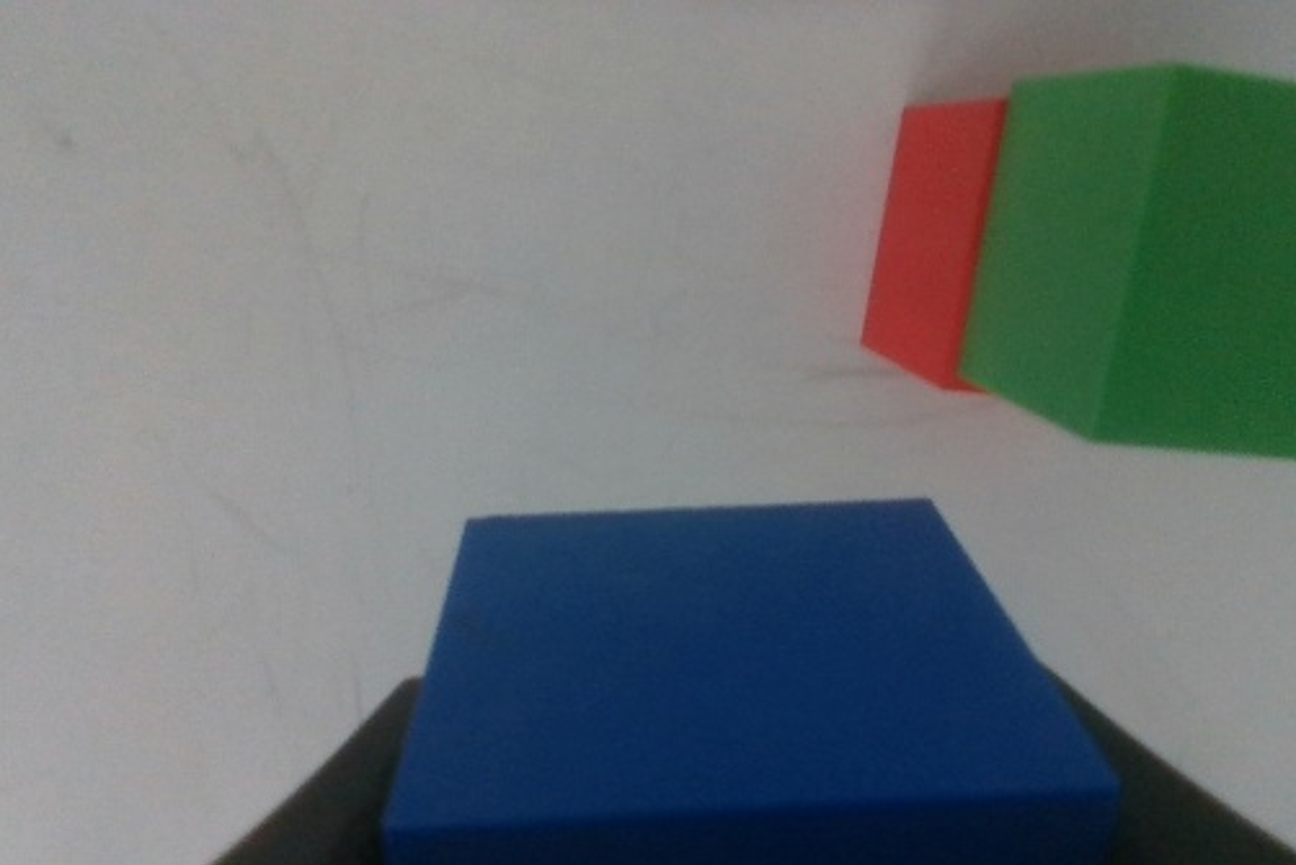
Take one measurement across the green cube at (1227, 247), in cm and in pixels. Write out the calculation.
Actual size ≈ 5.0 cm
Endpoints: (1197, 446), (1254, 79)
Size in the image = √((1254 − 1197)² + (446 − 79)²) = 371 px
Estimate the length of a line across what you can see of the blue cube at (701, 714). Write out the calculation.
Actual size ≈ 5.6 cm
Endpoints: (413, 716), (1069, 713)
Size in the image = √((1069 − 413)² + (716 − 713)²) = 656 px
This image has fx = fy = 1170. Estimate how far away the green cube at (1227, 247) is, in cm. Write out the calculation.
Depth = focal length × actual size / size in the image = 1170 × 5.0 / 371 = 15.8 cm
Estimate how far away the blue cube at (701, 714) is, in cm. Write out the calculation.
Depth = focal length × actual size / size in the image = 1170 × 5.6 / 656 = 10.0 cm
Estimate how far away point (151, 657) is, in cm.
25.1
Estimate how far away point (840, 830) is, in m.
0.09
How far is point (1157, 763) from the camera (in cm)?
9.5
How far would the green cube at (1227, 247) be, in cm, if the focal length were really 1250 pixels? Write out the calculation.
Depth = focal length × actual size / size in the image = 1250 × 5.0 / 371 = 16.8 cm
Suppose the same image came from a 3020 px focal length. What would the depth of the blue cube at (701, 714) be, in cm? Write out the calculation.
Depth = focal length × actual size / size in the image = 3020 × 5.6 / 656 = 25.8 cm
